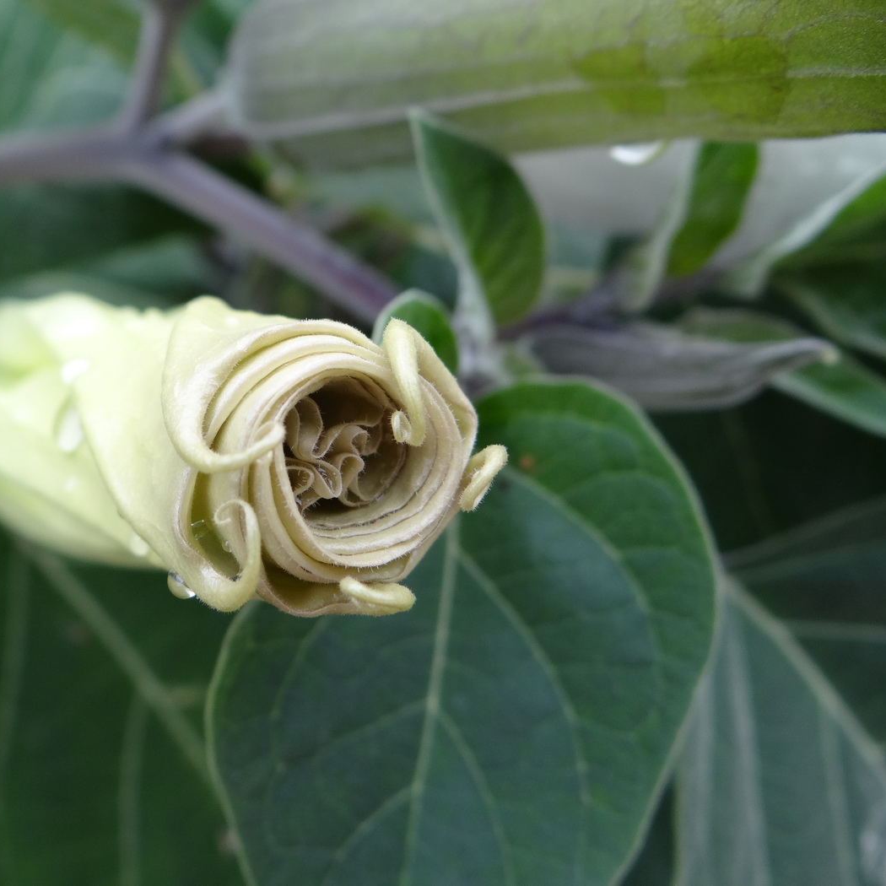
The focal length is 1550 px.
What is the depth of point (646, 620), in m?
0.192
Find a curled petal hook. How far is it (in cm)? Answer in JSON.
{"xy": [406, 381], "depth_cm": 14.2}
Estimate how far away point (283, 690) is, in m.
0.189
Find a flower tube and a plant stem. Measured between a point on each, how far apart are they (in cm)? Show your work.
Flower tube: pixel (205, 445), depth ≈ 14.0 cm
Plant stem: pixel (264, 229), depth ≈ 23.7 cm
Gap across the image ≈ 3.3 cm
Depth gap = 23.7 - 14.0 = 9.7 cm
Distance = √(gap across the image² + depth gap²) = √(3.3² + 9.7²) = 10.2 cm
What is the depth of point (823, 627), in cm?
25.0
